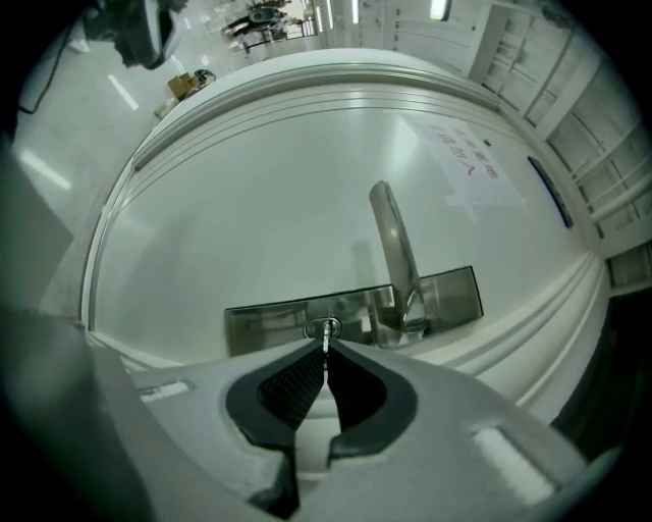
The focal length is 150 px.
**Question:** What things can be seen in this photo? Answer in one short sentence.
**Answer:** A white door with a metal handle and plate, a paper sign with red writing, and a gripper with black fingertips are in view.

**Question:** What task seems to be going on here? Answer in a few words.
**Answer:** Using a key in a door lock

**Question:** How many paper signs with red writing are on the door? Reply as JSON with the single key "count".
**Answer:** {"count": 1}

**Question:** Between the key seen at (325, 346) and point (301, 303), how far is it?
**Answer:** 2.8 in.

